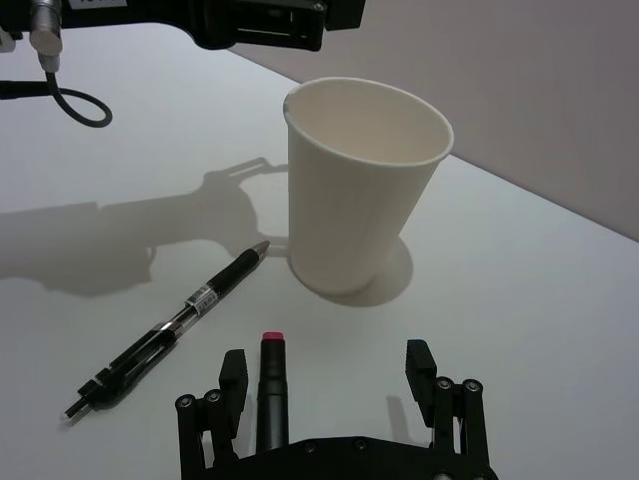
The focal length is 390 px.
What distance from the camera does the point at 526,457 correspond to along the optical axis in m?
0.210

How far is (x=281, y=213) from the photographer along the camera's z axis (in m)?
0.314

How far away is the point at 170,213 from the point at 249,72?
26.9 cm

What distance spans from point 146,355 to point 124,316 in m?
0.035

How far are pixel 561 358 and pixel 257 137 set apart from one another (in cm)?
31.3

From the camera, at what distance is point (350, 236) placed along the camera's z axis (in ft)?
0.681

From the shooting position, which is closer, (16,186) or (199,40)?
(199,40)

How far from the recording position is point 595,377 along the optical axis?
0.255 metres

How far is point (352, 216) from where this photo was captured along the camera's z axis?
0.639ft

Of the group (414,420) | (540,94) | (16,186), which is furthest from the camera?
(540,94)

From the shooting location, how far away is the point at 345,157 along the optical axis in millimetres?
167

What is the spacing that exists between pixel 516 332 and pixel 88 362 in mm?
264

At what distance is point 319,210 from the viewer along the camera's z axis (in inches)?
7.91

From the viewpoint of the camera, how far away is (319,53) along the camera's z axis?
1.471ft

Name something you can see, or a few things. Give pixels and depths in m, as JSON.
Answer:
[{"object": "pen holder", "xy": [359, 191], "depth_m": 0.180}]

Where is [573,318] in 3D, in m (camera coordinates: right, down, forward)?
(0.188, 0.057, 0.285)

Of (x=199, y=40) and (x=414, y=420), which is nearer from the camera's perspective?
(x=199, y=40)

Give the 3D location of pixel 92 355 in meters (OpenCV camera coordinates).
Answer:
(-0.121, 0.062, 0.209)
